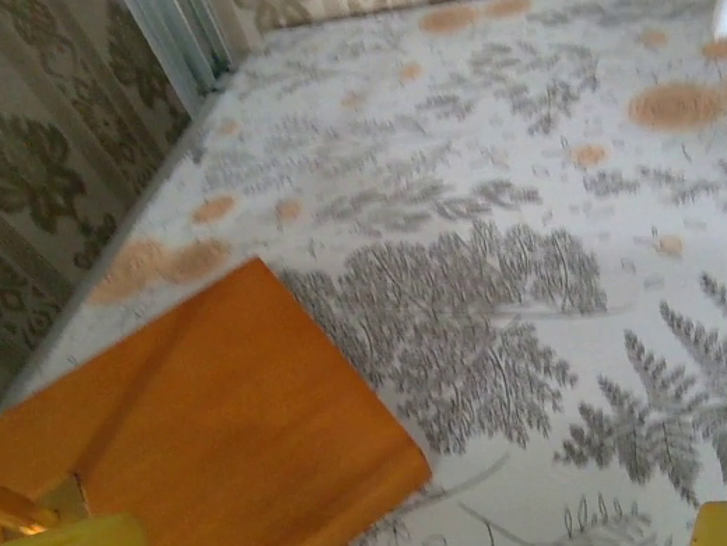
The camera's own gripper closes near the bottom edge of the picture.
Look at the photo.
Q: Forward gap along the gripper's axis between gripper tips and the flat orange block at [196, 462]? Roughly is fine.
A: approx. 0.07 metres
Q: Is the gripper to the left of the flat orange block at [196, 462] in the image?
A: no
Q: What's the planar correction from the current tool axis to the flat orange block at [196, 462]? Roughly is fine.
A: 0.07 metres left; 0.04 metres down
